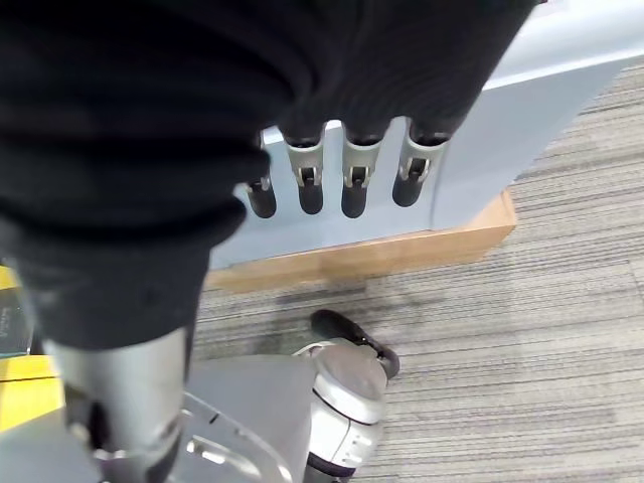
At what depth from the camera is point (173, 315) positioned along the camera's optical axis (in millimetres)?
70

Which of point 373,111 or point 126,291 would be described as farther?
point 373,111

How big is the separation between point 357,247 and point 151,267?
43.4 centimetres

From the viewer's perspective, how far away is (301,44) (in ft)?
0.20

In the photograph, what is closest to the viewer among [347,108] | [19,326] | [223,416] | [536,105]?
[347,108]

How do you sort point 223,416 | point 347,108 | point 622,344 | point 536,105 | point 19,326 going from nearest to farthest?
1. point 347,108
2. point 223,416
3. point 536,105
4. point 19,326
5. point 622,344

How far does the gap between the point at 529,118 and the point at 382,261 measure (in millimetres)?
373

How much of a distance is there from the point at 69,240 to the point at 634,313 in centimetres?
81.5

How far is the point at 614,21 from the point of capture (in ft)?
0.49

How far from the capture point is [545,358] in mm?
571

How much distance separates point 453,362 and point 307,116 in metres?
0.62

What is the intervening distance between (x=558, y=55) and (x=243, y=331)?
0.64 metres

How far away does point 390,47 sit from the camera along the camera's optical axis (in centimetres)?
7.0

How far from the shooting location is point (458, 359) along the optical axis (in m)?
0.60

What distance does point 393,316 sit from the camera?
0.65m

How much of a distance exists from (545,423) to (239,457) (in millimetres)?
623

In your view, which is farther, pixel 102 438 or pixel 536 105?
pixel 536 105

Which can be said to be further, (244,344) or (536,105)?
(244,344)

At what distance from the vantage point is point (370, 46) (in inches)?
2.72

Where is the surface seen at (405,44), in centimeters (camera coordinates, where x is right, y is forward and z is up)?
(2.1, 7.0, 4.7)

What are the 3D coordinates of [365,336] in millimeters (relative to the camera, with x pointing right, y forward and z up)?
(116, 625, -157)

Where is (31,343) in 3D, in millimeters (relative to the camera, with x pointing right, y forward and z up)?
(-399, 457, -125)

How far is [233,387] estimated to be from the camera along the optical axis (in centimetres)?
18.8
